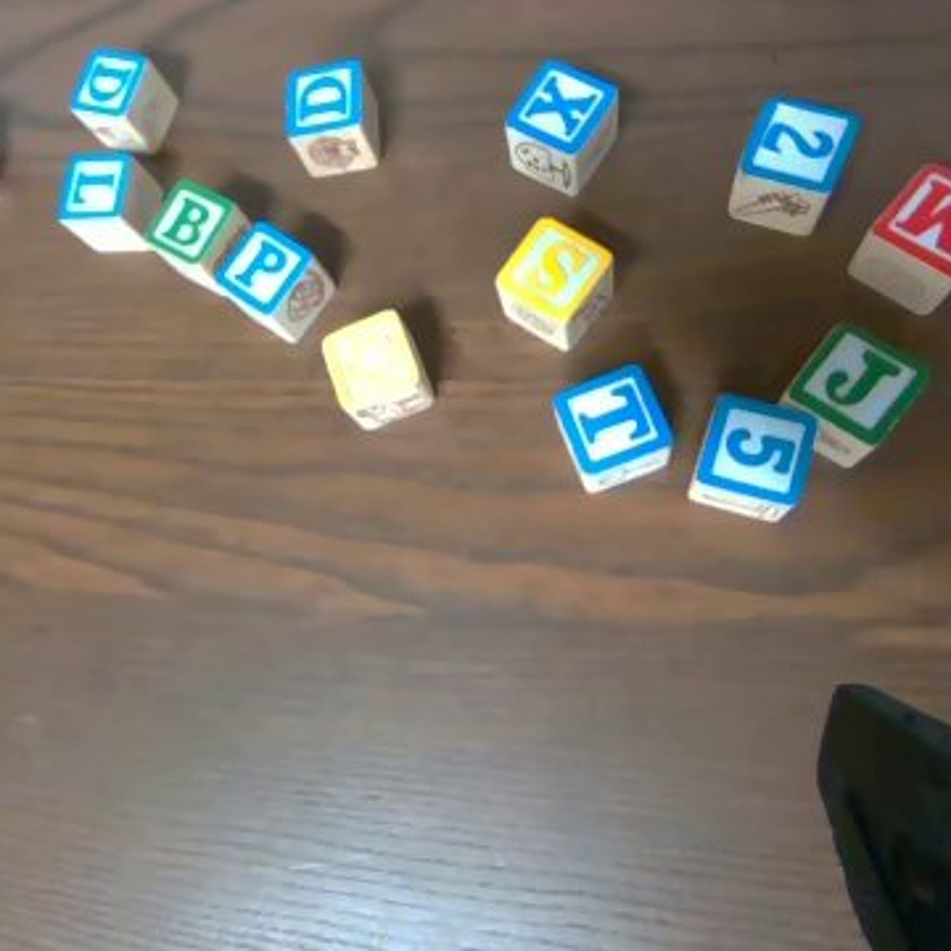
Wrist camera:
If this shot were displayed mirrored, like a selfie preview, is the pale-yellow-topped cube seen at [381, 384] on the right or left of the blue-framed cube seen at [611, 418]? Right
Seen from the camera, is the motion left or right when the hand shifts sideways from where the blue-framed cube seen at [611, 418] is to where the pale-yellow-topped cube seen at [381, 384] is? Left
